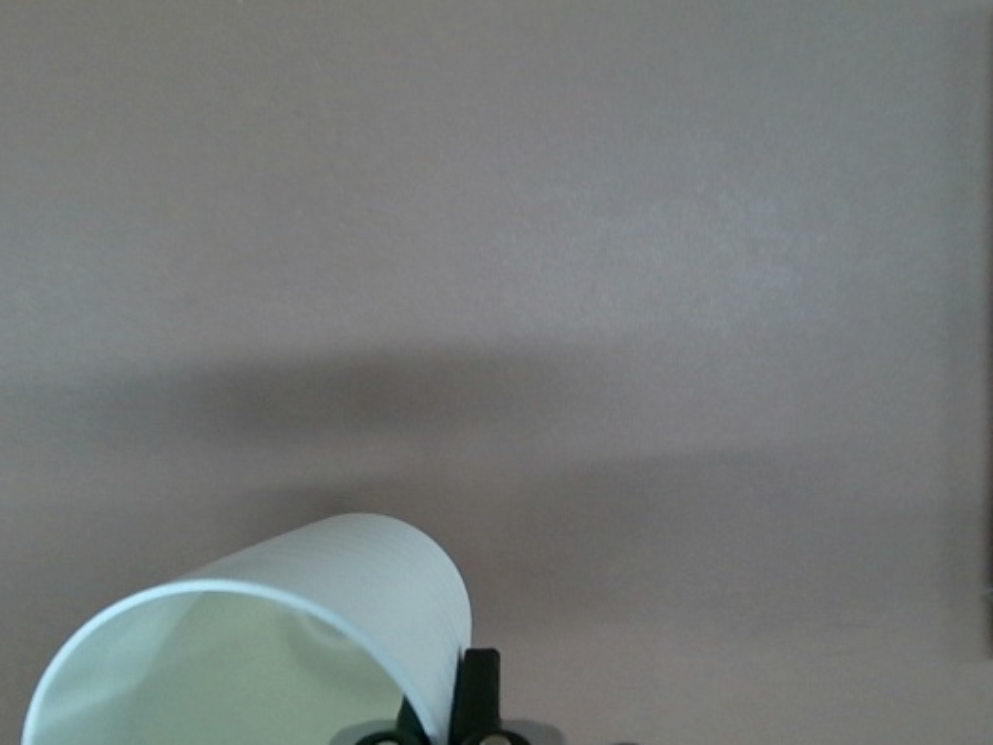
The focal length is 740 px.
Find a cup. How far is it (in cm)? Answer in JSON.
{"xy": [300, 639], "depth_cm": 21.1}
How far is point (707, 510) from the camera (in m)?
0.275
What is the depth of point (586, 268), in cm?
26.6
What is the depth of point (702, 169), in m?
0.260
